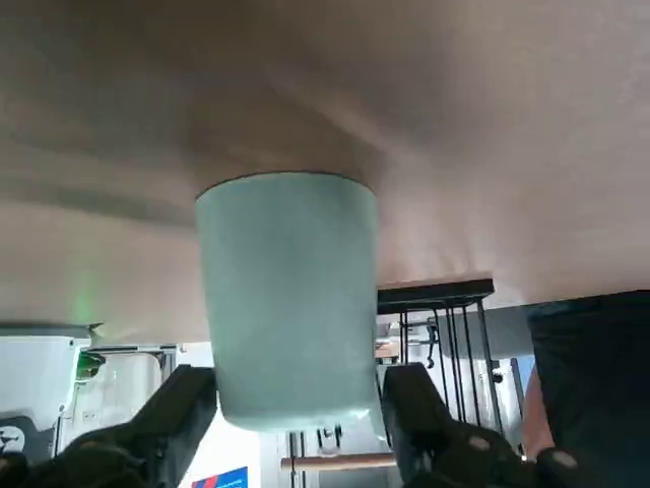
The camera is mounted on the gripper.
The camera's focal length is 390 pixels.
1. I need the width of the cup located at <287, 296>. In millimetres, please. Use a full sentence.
The cup located at <287, 296> is roughly 61 mm across.
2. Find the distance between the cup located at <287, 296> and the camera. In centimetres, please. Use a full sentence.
In camera coordinates, the cup located at <287, 296> has a depth of 12.6 cm.
